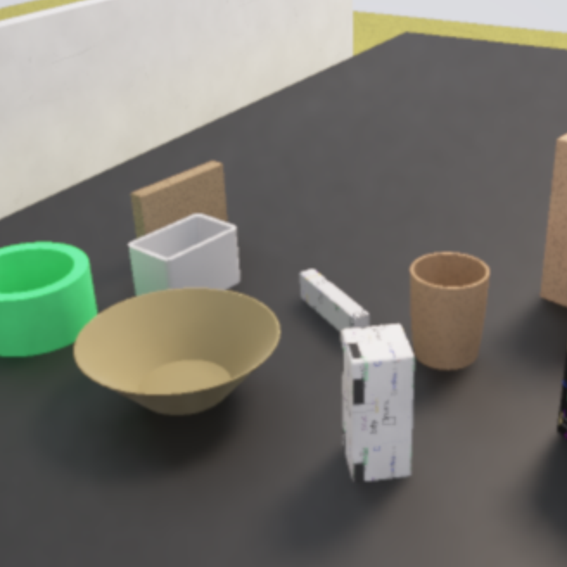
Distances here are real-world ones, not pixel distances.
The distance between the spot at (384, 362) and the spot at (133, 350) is 22 cm.
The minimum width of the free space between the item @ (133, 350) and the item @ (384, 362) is 6 cm.
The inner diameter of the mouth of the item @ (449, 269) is 5 cm.
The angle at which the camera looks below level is 28°.
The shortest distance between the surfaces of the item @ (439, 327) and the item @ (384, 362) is 8 cm.
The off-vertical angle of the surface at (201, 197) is 0°.
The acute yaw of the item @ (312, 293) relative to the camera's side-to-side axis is 63°.
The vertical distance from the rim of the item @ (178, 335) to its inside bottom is 4 cm.
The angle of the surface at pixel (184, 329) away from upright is 41°.
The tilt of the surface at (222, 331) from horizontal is 49°.
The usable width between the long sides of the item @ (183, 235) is 4 cm.
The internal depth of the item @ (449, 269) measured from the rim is 6 cm.
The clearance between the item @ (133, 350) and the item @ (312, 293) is 7 cm.
